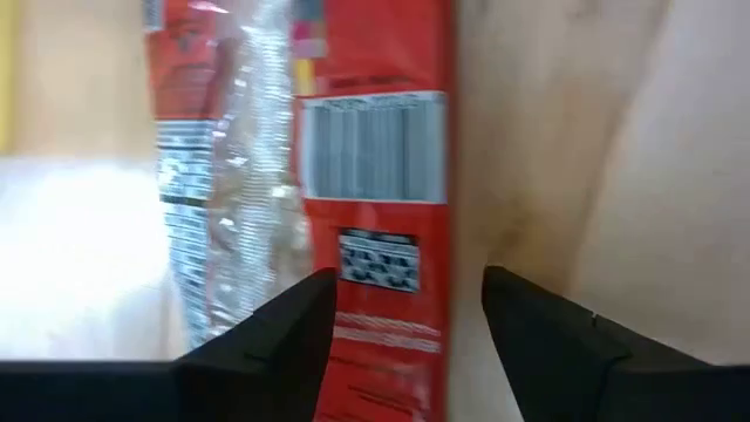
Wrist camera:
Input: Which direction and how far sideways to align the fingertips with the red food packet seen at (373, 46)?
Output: left by 1.1 centimetres
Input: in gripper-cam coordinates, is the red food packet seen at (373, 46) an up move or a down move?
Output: up
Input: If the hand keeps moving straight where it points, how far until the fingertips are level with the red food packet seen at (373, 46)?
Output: 0.7 centimetres
